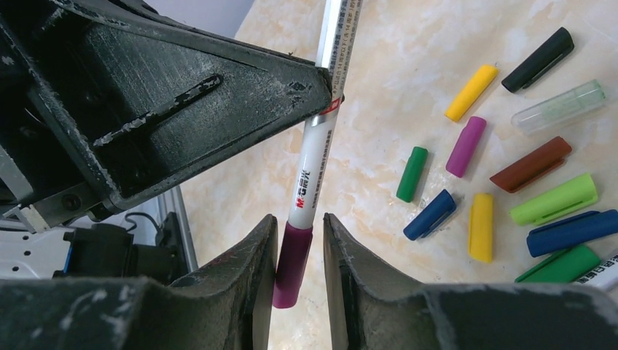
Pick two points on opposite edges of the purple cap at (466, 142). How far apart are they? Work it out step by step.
Real size: about 4.1 cm
Endpoints: (453, 173), (478, 117)
Size in the image = sqrt((478 - 453)^2 + (173 - 117)^2) = 61 px
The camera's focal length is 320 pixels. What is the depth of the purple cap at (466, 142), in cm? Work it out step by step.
Distance = focal length * real size / size in the image = 320 * 4.1 / 61 = 21.5 cm
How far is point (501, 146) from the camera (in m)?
0.201
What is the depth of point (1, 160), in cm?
9.6
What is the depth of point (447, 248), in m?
0.210
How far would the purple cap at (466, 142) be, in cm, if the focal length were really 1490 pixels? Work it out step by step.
Distance = focal length * real size / size in the image = 1490 * 4.1 / 61 = 100.1 cm
